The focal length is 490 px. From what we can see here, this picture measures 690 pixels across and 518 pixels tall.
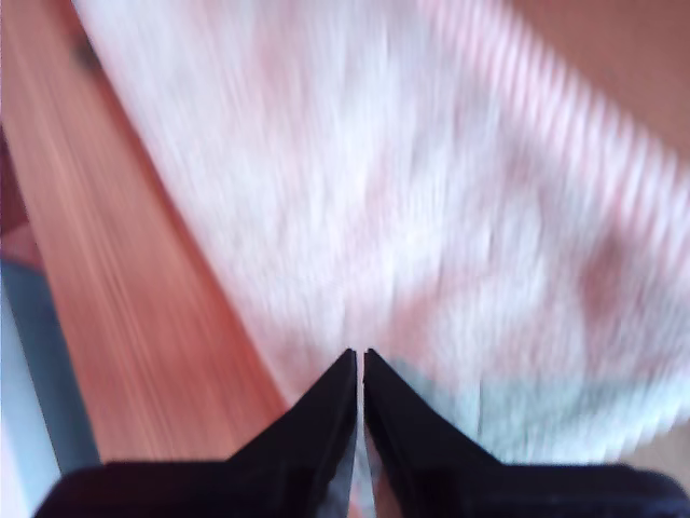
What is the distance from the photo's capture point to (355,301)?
17.2 centimetres

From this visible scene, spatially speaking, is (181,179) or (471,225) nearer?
(471,225)

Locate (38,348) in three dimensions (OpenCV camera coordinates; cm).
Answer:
(-12.7, 3.5, 19.8)

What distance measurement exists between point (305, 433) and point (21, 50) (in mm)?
247

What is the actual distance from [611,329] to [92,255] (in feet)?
0.643

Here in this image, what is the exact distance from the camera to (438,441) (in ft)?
0.275

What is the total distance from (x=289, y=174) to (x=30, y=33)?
159mm

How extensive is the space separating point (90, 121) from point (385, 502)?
7.97 inches

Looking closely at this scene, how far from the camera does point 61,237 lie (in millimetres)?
203

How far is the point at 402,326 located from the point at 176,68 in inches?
5.73

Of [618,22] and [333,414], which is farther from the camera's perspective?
[618,22]

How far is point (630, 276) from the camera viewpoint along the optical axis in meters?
0.164

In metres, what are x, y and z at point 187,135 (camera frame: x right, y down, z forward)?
(-0.067, -0.051, 0.199)

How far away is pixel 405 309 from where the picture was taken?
0.169 meters

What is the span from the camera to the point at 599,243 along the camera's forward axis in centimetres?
16.8

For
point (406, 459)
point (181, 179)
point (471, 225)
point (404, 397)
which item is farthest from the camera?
point (181, 179)

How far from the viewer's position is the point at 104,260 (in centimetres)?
19.8

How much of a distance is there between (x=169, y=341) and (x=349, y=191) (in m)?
0.088

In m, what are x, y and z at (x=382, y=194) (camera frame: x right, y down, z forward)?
(0.011, -0.024, 0.178)

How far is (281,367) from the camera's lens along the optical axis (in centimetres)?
17.4

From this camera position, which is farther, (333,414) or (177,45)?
(177,45)

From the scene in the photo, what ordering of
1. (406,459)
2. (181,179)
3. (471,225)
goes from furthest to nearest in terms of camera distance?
(181,179)
(471,225)
(406,459)

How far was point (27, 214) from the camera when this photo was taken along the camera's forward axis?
0.210 m
